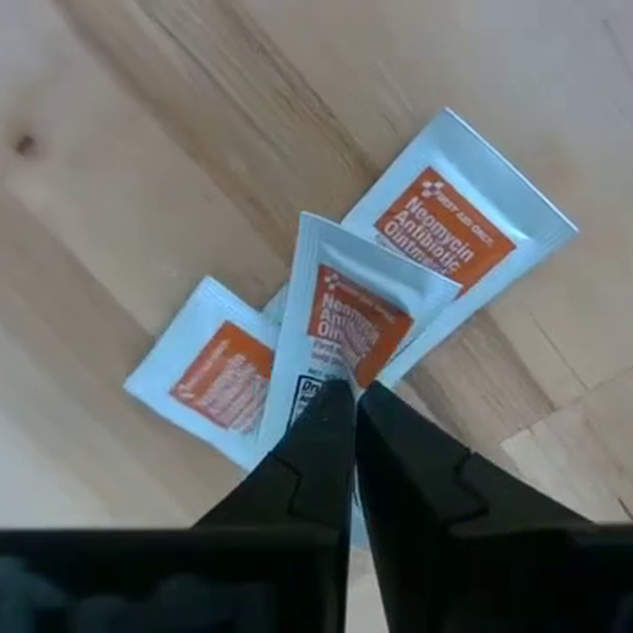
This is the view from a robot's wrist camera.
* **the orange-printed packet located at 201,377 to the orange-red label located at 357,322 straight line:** 3.6 centimeters
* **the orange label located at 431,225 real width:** 1.4 centimeters
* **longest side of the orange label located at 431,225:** 2.2 centimeters
